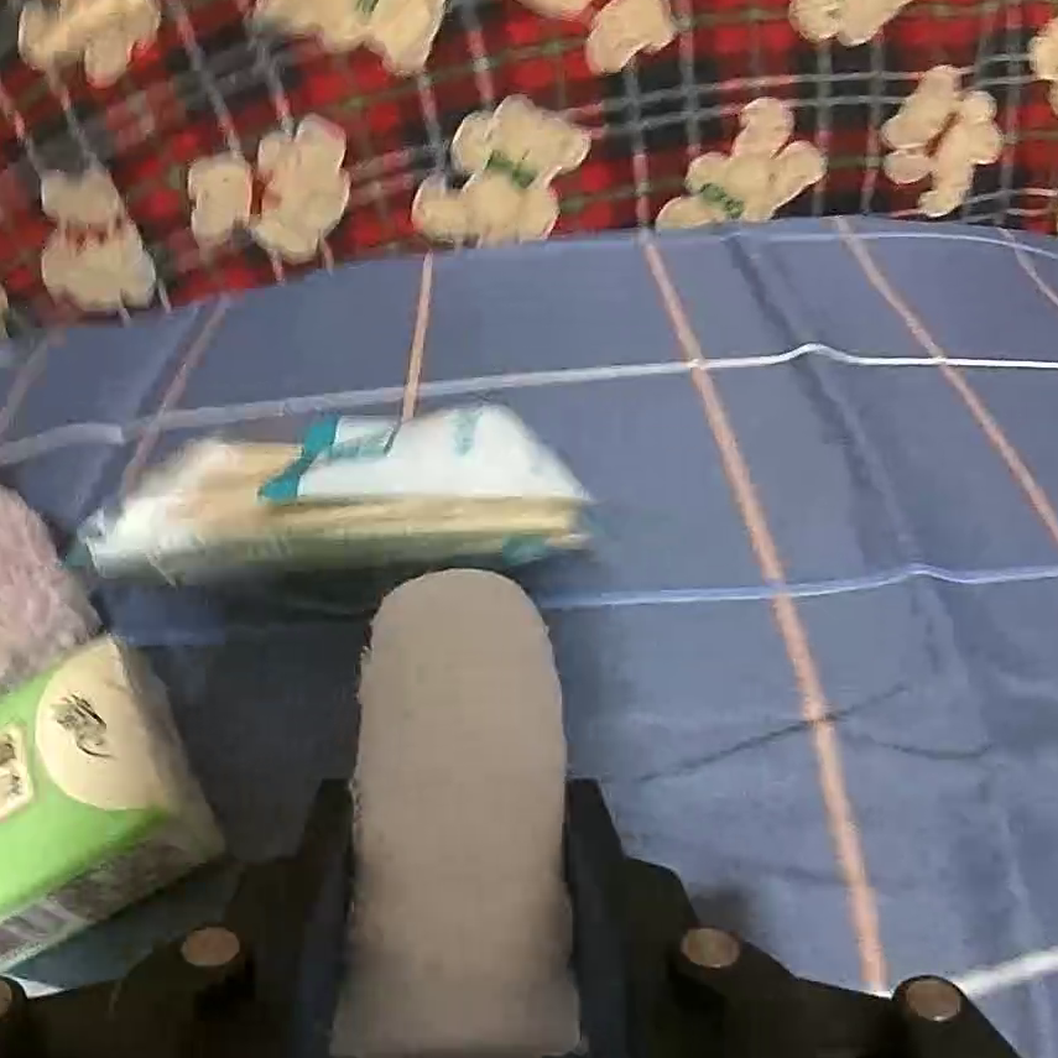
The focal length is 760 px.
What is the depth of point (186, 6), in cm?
20.8
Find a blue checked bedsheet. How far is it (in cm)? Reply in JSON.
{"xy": [1001, 522], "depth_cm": 16.0}
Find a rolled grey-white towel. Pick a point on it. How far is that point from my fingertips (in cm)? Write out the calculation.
Where the fingertips would meet: pixel (458, 816), depth ≈ 12.9 cm
Rolled grey-white towel: pixel (459, 807), depth ≈ 10.5 cm
Forward = object depth - fingertip depth = 10.5 - 12.9 = -2.4 cm
Right of the fingertips ≈ 0.0 cm
Down from the fingertips ≈ -0.8 cm
Straight-line distance = √(forward² + right² + down²) = √((-2.4)² + 0.0² + (-0.8)²) = 2.5 cm
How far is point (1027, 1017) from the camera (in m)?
0.09
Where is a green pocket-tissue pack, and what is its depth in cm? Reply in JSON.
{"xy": [48, 832], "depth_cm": 11.9}
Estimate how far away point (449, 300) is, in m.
0.27
